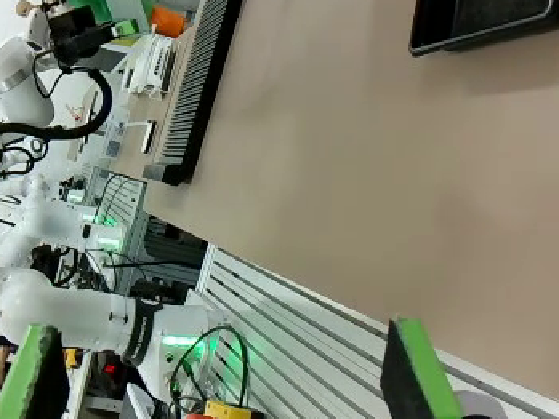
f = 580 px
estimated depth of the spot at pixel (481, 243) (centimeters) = 33.8
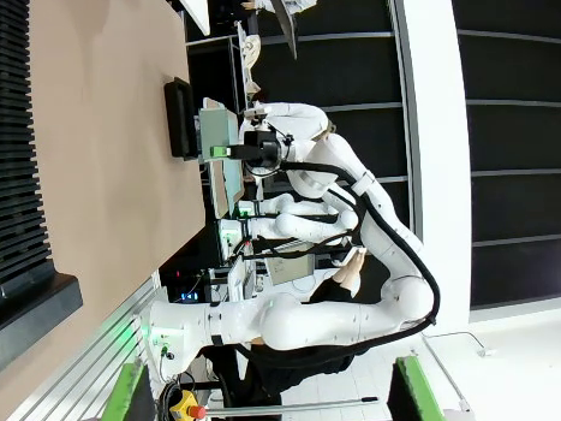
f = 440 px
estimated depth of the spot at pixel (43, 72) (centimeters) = 40.9
